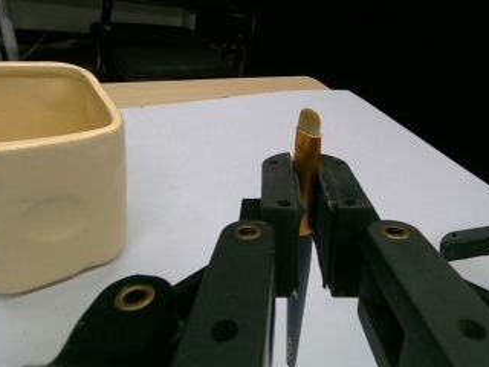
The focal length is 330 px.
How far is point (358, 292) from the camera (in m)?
0.09
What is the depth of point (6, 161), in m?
0.14
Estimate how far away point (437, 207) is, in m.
0.41
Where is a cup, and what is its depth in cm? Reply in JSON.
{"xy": [42, 141], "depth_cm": 14.7}
